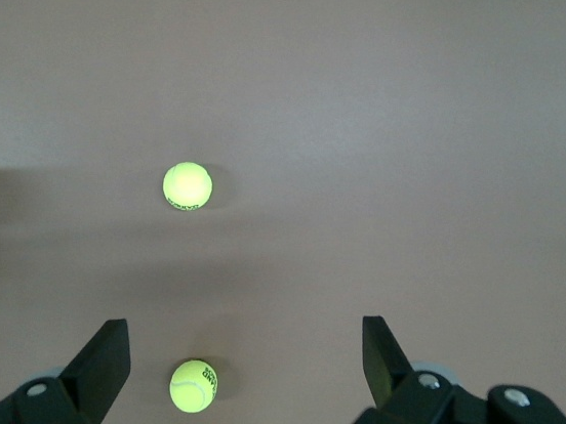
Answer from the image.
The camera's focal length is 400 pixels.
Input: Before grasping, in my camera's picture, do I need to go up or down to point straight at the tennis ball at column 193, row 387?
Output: down
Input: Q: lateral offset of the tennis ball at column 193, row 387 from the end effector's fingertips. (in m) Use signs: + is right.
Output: -0.094
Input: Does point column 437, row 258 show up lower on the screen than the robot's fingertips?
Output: no
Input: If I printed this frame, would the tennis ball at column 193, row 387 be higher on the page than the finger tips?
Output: no
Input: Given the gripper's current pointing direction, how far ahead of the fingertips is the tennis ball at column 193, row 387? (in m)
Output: 0.348
